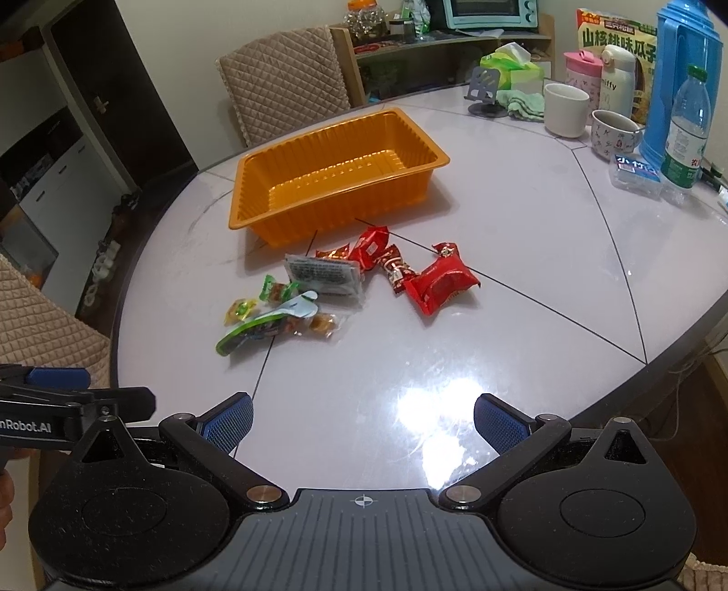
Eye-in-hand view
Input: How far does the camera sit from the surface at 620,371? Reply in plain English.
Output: In camera coordinates, the surface at 620,371 has a depth of 246 mm.
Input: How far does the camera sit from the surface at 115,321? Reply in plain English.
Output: In camera coordinates, the surface at 115,321 has a depth of 443 mm.
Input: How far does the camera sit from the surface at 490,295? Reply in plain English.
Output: In camera coordinates, the surface at 490,295 has a depth of 326 mm.
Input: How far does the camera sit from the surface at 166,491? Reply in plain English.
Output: In camera coordinates, the surface at 166,491 has a depth of 51 mm.
